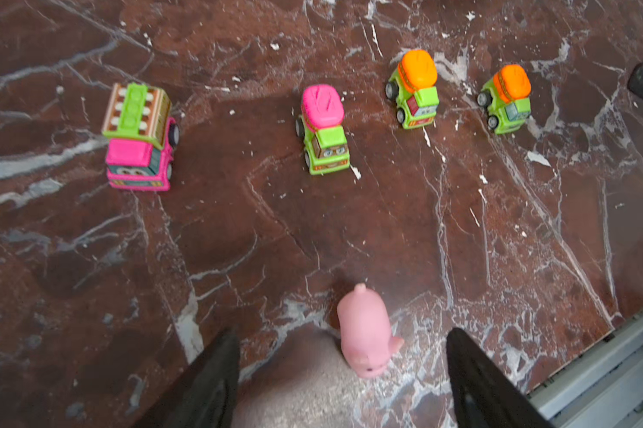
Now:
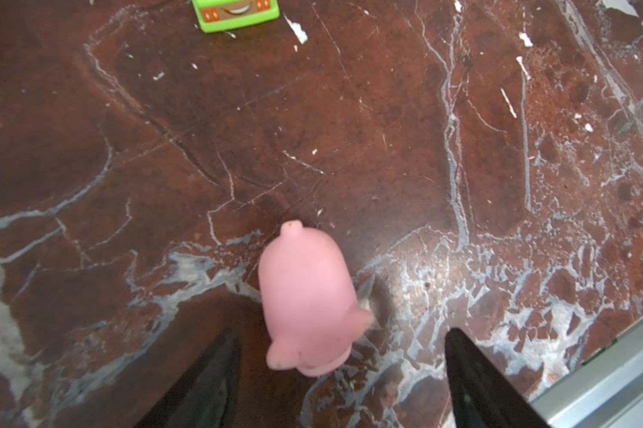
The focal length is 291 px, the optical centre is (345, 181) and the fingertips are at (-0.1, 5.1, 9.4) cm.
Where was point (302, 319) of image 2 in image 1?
[367, 340]
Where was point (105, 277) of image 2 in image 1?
[249, 312]
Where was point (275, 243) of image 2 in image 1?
[352, 295]
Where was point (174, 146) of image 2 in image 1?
[289, 236]
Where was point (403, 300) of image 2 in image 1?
[414, 339]
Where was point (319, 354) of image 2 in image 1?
[374, 364]
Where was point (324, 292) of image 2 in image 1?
[378, 325]
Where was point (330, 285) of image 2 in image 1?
[381, 321]
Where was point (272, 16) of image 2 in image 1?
[346, 166]
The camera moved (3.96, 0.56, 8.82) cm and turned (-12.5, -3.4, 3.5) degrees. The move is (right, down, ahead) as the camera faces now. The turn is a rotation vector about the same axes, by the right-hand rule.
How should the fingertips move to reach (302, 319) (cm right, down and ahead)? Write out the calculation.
In image 1: (367, 340)
Lens distortion: small
Without the rotation = (367, 340) rotated by (12.5, 3.4, -3.5) degrees = (389, 264)
Shift in x = 389 − 302 = 87 px
Pixels from centre = 389 − 345 = 44 px
Depth = (focal length × move right − pixels from centre × move ahead) ÷ shift = (291 × 3.96 − 44 × 8.82) ÷ 87 = (1152.36 − 388.08) ÷ 87 = 764.28 ÷ 87 = 8.8 cm
Right of the camera ≈ -1.3 cm
Down from the camera ≈ 3.9 cm
Offset = (right, down, depth) − fingertips = (-1.3, 3.9, 8.8) − (-0.1, 5.1, 9.4) = (-1.2, -1.2, -0.6) cm
Is that point where the fingertips would close? maybe
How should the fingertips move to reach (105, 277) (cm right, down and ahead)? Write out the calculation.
In image 1: (249, 312)
Lens distortion: small
Without the rotation = (249, 312) rotated by (12.5, 3.4, -3.5) degrees = (279, 245)
Shift in x = 279 − 105 = 174 px
Pixels from centre = 279 − 345 = -66 px
Depth = (focal length × move right − pixels from centre × move ahead) ÷ shift = (291 × 3.96 − (-66) × 8.82) ÷ 174 = (1152.36 − (-582.12)) ÷ 174 = 1734.48 ÷ 174 = 10.0 cm
Right of the camera ≈ -8.2 cm
Down from the camera ≈ 3.1 cm
Offset = (right, down, depth) − fingertips = (-8.2, 3.1, 10.0) − (-0.1, 5.1, 9.4) = (-8.1, -2.0, 0.6) cm
Is that point where the fingertips would close? no
